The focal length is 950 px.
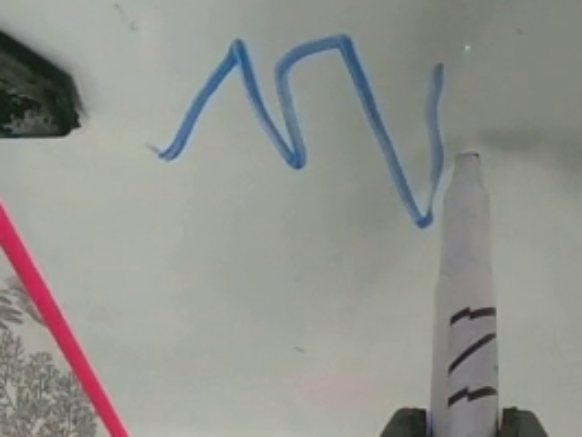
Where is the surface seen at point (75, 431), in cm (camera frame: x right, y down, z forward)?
(-9.1, 9.3, 42.6)

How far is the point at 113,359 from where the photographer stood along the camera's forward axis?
0.27m

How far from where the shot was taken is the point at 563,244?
0.19 metres

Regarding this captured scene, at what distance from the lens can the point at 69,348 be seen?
0.872ft

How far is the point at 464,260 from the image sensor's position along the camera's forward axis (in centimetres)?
14.8

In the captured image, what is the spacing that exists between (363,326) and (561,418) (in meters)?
0.06

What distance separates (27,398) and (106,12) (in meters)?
0.29

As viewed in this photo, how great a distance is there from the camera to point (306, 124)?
0.18m

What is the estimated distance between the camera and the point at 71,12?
181 millimetres

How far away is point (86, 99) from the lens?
0.20 meters

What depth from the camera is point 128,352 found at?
261mm

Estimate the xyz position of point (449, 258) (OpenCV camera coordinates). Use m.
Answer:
(0.026, 0.006, 0.151)

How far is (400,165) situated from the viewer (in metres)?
0.18

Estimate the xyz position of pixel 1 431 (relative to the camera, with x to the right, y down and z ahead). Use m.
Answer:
(-0.123, 0.094, 0.434)
